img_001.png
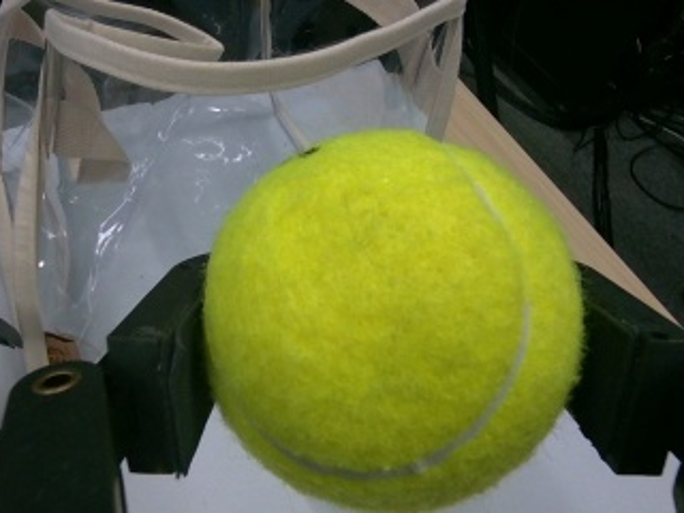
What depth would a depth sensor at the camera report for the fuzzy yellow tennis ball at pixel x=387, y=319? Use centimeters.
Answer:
6
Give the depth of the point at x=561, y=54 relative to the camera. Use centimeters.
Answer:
145
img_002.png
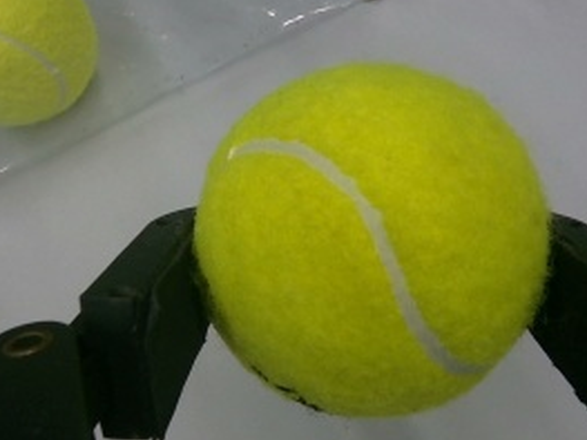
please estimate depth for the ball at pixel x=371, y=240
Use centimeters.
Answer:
7
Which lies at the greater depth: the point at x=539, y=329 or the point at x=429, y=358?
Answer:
point at x=539, y=329
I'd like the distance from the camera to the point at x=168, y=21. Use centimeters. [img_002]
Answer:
23
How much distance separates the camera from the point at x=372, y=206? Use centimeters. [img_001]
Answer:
7
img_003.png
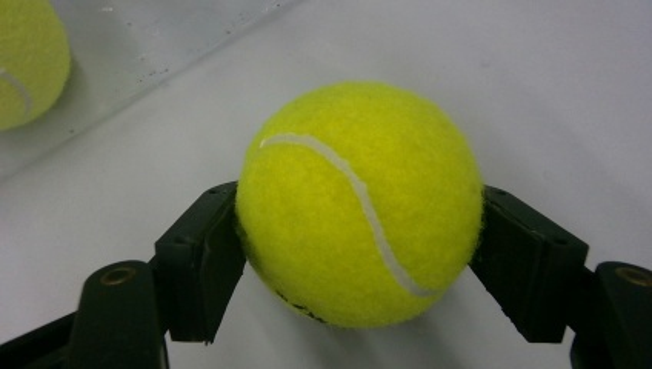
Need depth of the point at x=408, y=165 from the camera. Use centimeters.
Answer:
7
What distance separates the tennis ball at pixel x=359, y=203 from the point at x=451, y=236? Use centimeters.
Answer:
2
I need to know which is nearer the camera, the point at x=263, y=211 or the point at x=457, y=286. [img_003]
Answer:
point at x=263, y=211
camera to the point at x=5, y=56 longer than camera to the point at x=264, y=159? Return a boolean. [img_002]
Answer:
true
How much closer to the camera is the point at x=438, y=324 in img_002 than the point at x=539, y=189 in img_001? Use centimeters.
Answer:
40
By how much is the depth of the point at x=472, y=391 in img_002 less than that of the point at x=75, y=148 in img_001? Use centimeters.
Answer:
4
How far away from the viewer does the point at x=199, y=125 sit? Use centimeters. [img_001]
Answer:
42
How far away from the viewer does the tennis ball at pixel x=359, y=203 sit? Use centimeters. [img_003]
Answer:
7
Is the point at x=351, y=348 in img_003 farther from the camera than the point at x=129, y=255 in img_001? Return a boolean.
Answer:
false
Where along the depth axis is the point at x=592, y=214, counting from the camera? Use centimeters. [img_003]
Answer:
13
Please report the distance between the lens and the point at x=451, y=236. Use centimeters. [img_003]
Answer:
7
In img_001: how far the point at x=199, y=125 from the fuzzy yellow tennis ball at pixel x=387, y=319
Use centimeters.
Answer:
40
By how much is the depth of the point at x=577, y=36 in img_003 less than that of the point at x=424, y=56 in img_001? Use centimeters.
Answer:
9
